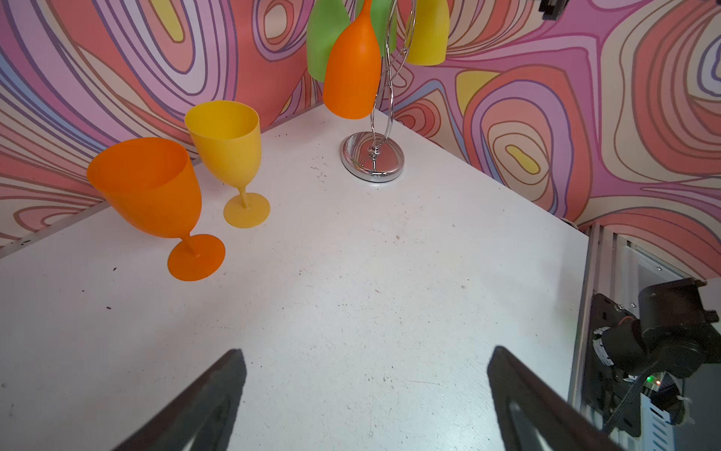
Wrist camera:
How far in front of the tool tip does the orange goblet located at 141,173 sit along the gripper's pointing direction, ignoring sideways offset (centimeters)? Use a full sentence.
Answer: Moving straight along its axis, the tool tip reaches the level of the orange goblet located at 141,173 after 21.7 centimeters.
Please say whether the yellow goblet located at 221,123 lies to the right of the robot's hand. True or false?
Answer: false
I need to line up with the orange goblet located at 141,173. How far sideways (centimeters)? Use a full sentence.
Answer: Lining my fingers up with the orange goblet located at 141,173 takes a sideways move of 24.5 centimeters to the left.
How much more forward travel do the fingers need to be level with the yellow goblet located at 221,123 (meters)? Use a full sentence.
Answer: Counting only the direction the gripper points, the yellow goblet located at 221,123 is ahead of the jaw tips by 0.309 meters.
